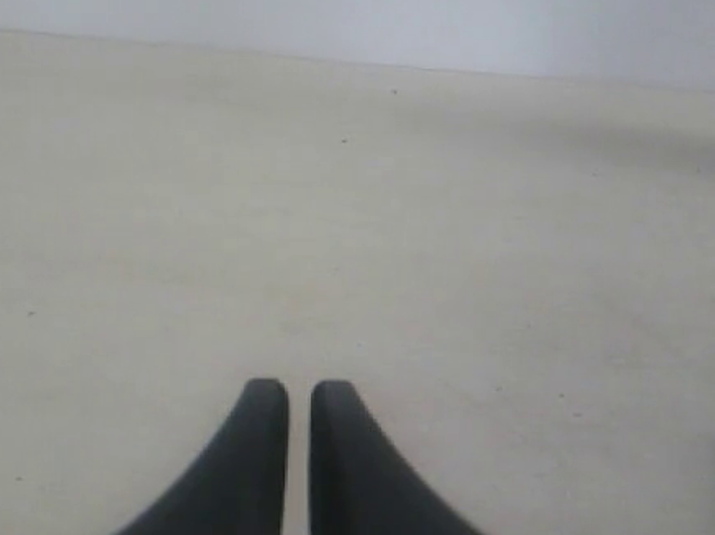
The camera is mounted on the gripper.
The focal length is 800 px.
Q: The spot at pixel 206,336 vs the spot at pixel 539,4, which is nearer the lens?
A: The spot at pixel 206,336.
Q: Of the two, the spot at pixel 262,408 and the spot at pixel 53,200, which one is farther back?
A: The spot at pixel 53,200.
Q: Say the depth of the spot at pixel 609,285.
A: 44.4 centimetres.
